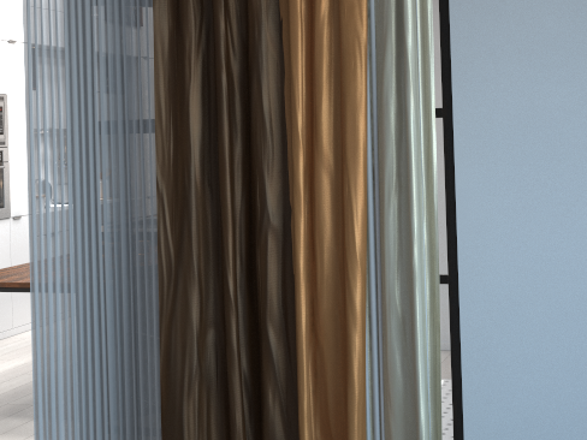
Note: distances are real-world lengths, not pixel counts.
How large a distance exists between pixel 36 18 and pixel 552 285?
1803 mm

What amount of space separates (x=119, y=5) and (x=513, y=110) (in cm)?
127

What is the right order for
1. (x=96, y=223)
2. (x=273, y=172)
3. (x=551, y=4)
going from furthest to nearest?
(x=96, y=223) > (x=273, y=172) > (x=551, y=4)

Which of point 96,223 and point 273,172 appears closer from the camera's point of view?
point 273,172

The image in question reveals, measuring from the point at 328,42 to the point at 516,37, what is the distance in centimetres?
53

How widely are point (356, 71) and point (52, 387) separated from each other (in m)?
1.42

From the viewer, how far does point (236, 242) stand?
10.4 ft

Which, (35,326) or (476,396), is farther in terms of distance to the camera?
(35,326)

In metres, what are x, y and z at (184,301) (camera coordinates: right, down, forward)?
(-0.32, 0.23, 3.15)

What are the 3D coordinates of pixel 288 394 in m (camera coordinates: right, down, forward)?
(-0.01, 0.50, 3.16)

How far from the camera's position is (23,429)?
597 cm

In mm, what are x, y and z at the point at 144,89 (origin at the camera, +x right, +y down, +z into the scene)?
(-461, -406, 3304)

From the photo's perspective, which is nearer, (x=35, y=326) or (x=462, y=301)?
(x=462, y=301)

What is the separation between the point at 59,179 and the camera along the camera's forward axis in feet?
11.3

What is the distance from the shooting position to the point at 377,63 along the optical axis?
9.95 ft

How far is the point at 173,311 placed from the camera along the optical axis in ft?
10.3

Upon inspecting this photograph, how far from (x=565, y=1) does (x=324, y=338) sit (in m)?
1.17

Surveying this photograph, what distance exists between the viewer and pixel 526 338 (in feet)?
9.91

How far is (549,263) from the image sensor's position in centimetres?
298

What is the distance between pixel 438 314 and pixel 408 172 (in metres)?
0.41

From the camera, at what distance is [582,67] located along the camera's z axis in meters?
2.90

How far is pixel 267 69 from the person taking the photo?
3.09 metres

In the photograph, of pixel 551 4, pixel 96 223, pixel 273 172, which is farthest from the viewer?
pixel 96 223
